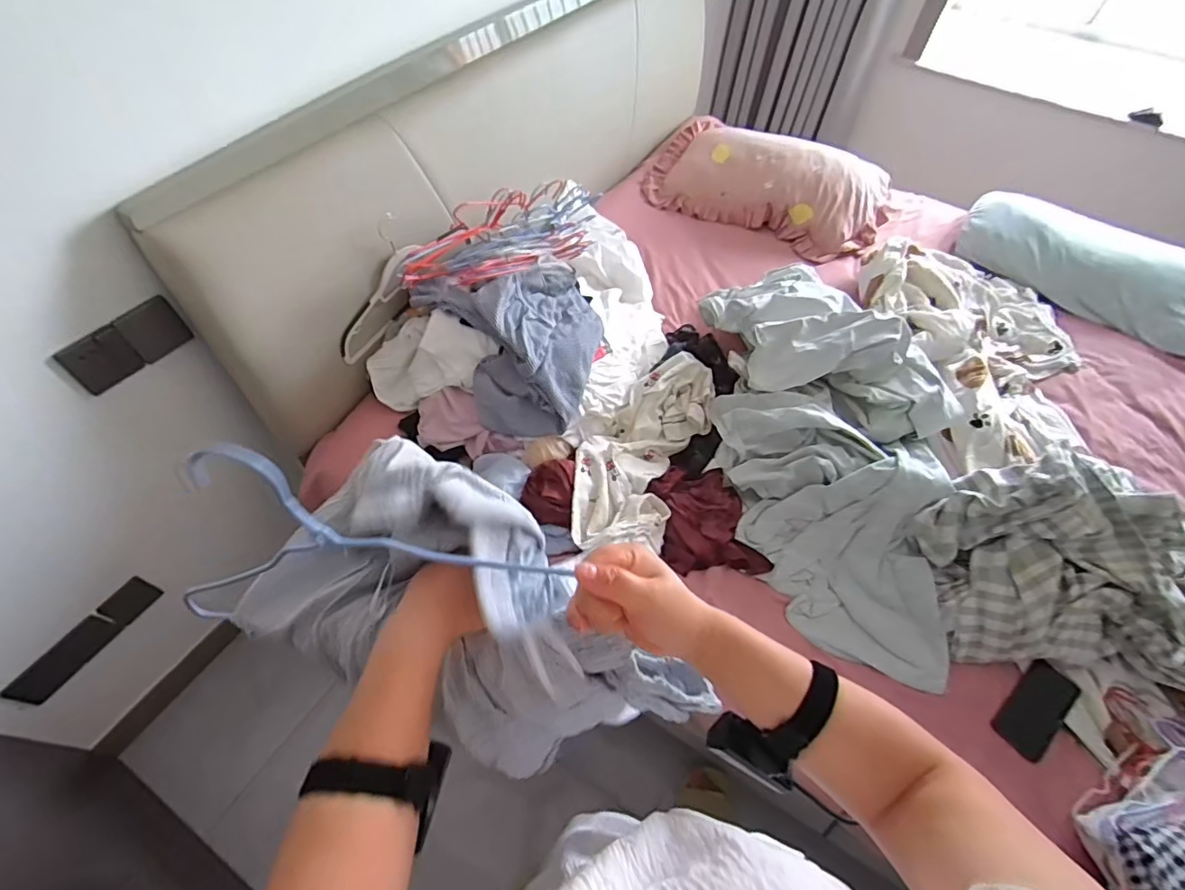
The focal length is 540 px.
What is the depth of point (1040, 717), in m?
0.88
